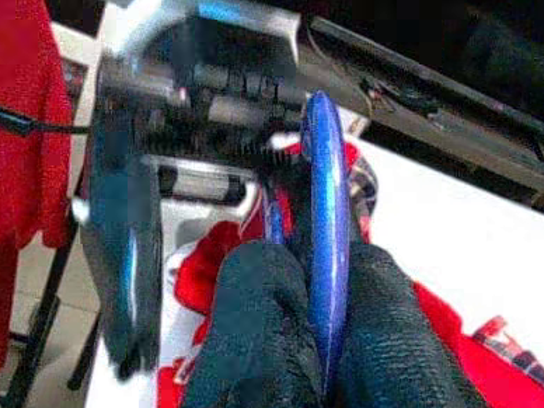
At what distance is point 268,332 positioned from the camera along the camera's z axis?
64mm

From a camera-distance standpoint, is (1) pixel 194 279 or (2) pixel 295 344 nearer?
(2) pixel 295 344

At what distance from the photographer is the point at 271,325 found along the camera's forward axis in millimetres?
65

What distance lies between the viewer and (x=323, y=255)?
7.5 centimetres

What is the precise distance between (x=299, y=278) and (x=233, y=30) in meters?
0.11

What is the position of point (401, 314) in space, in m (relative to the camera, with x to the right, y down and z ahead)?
(0.016, 0.014, 0.068)

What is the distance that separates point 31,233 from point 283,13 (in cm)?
65.3

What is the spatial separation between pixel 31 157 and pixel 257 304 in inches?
26.36

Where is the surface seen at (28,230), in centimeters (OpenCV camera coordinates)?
(-31.7, 3.5, 72.7)

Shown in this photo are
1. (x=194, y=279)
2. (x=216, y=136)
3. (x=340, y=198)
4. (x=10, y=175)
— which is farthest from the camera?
(x=10, y=175)

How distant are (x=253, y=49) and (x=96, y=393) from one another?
0.25 m

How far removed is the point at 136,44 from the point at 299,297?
129 mm

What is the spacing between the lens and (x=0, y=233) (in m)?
0.73

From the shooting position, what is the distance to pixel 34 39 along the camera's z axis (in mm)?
620

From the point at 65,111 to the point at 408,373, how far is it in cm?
64.6

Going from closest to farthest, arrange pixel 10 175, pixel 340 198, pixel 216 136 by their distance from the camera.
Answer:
pixel 340 198
pixel 216 136
pixel 10 175

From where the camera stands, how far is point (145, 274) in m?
0.12

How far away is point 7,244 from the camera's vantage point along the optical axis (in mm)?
748

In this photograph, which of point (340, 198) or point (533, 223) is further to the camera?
point (533, 223)

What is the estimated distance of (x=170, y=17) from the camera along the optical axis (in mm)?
172

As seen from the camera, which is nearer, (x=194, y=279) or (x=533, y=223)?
(x=194, y=279)

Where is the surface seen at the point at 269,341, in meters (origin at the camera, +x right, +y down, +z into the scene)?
(0.000, 0.015, 0.063)

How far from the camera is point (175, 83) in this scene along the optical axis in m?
0.16
